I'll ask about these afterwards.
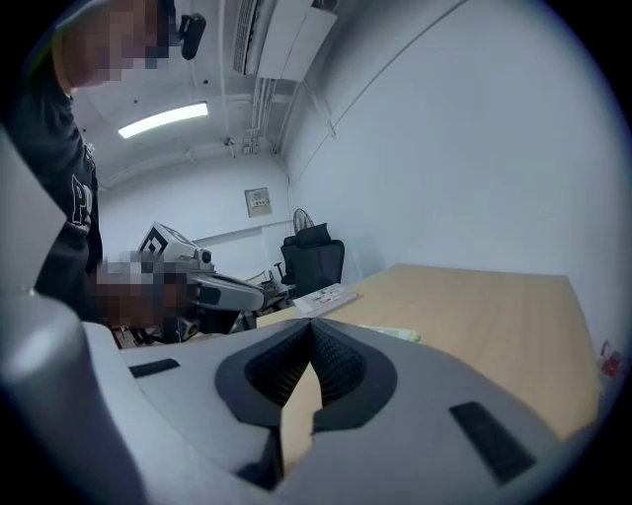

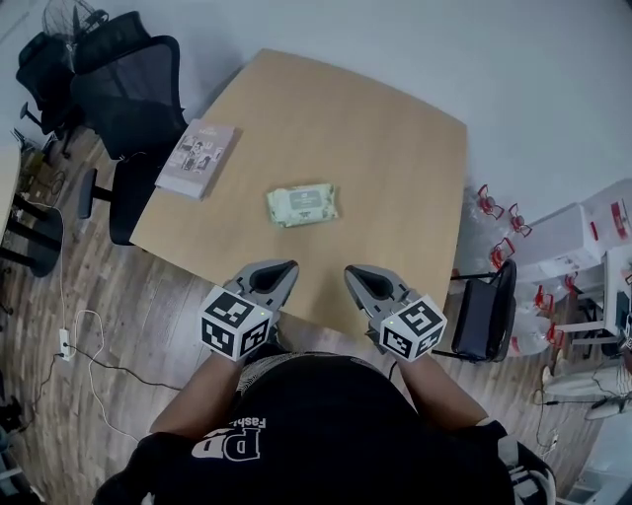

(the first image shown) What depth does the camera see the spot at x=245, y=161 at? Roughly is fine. Approximately 2.7 meters.
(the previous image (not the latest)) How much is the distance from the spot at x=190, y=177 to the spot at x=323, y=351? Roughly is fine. It's about 3.5 meters.
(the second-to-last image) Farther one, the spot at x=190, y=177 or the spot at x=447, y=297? The spot at x=190, y=177 lies farther out.
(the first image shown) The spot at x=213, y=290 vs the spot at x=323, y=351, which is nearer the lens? The spot at x=323, y=351 is in front.
